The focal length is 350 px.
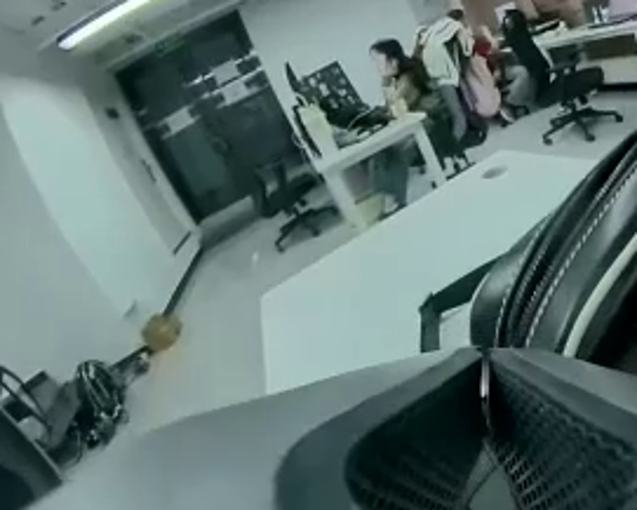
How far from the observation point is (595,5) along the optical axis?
5.952 ft

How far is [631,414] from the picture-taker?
0.053 metres

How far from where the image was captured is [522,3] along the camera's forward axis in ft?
8.847

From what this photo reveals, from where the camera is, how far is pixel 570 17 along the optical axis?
221.5 centimetres

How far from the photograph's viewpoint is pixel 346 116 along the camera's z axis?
5.536 feet

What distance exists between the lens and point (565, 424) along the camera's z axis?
0.066 meters

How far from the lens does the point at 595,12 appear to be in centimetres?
181.0

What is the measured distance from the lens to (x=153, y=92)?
428.9 cm

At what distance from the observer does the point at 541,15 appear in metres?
2.543
